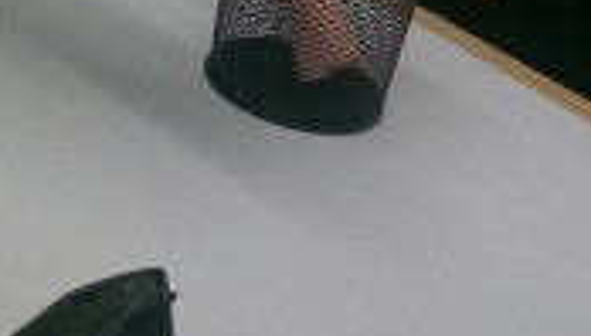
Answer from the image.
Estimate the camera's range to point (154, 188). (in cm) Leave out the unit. 26.3
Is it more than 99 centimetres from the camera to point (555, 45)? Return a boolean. true
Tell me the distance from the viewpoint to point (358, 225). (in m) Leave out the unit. 0.272
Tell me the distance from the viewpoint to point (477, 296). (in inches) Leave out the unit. 9.9
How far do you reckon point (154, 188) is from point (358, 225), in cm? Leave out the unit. 7.1
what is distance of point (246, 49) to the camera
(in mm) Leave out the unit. 319
